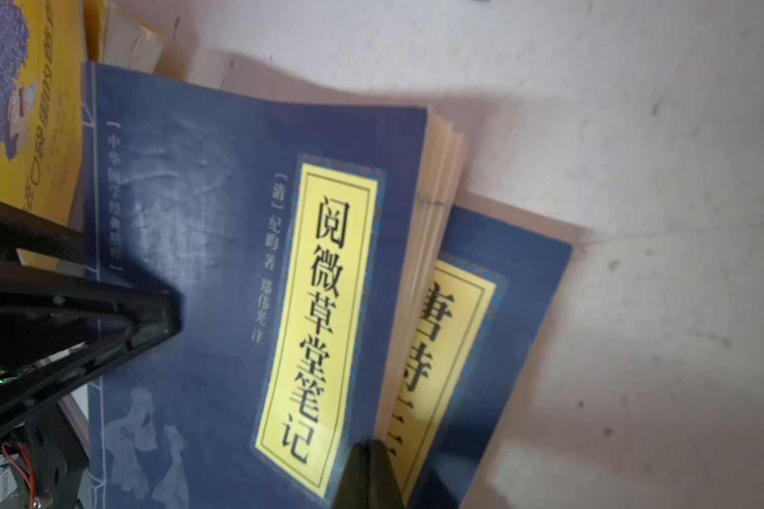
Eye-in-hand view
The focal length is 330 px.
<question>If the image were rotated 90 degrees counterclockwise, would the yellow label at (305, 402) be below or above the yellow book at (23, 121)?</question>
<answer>Above.</answer>
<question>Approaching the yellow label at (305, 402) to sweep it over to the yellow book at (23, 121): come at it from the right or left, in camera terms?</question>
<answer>Right.</answer>
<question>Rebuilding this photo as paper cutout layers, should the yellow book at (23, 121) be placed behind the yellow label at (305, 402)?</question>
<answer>Yes.</answer>
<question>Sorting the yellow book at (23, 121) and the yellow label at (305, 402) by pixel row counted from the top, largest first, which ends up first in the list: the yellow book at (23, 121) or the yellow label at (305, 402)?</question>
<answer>The yellow label.</answer>
